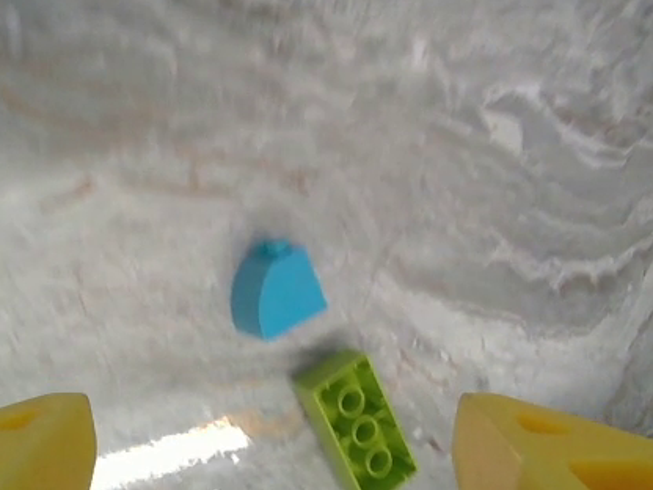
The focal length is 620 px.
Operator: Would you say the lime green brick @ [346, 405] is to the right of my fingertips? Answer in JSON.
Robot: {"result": true}
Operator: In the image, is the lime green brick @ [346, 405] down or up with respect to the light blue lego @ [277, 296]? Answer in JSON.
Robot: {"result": "down"}
